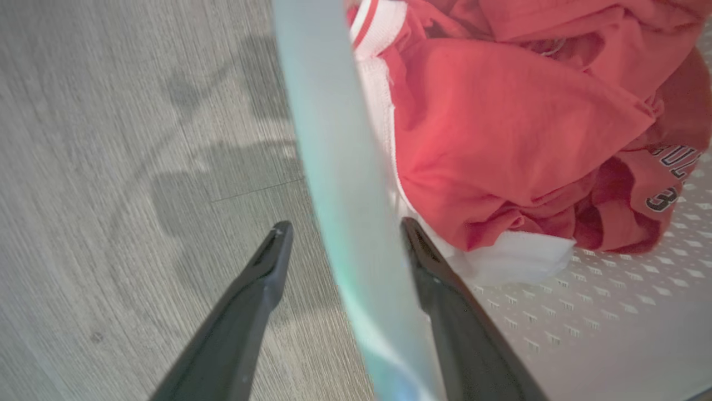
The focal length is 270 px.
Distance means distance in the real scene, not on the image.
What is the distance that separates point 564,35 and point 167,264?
0.293 m

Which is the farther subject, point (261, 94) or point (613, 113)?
point (261, 94)

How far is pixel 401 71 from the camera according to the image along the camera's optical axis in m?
0.139

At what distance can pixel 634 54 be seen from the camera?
14.2 cm

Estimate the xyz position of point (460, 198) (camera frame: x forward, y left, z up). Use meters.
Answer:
(0.154, -0.060, -0.003)

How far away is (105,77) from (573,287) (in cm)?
32.9

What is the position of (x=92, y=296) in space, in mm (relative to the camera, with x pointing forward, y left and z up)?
(198, 200, -78)

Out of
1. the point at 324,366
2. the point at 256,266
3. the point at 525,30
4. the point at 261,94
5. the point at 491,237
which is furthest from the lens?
the point at 324,366

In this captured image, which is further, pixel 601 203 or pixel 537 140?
pixel 601 203

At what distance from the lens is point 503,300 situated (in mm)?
165

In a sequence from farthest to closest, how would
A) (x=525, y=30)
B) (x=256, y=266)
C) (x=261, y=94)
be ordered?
(x=261, y=94)
(x=525, y=30)
(x=256, y=266)

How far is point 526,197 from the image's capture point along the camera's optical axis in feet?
0.516

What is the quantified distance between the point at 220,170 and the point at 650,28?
275 mm

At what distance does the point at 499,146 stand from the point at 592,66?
6.5 centimetres

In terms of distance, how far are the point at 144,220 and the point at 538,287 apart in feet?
0.892

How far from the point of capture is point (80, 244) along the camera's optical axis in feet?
0.622

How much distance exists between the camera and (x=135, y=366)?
217mm

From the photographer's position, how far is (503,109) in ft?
0.462

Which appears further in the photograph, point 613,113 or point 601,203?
point 601,203

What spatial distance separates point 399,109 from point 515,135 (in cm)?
6.6

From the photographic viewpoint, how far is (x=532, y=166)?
15.0 cm

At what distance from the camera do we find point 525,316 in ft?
0.508

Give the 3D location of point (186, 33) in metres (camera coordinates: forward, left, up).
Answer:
(0.172, 0.110, 0.104)
